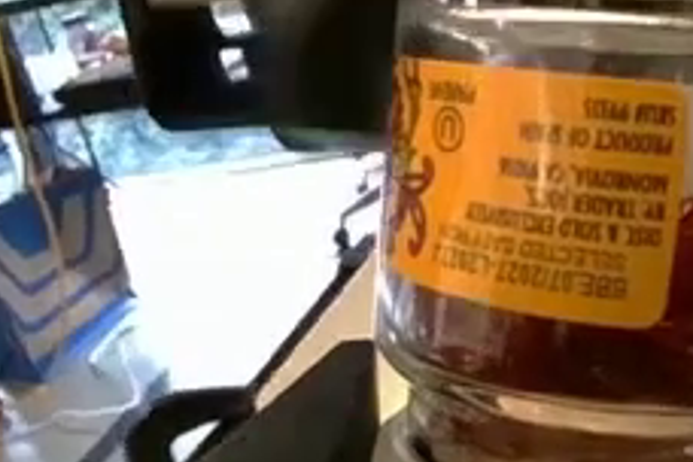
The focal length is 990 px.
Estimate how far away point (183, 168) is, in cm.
367.2
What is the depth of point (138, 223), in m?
3.704
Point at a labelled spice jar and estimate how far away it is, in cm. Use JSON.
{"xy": [627, 86], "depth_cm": 7.2}
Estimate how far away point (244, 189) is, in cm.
368.1
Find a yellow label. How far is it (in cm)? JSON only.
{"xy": [539, 153], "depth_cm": 7.4}
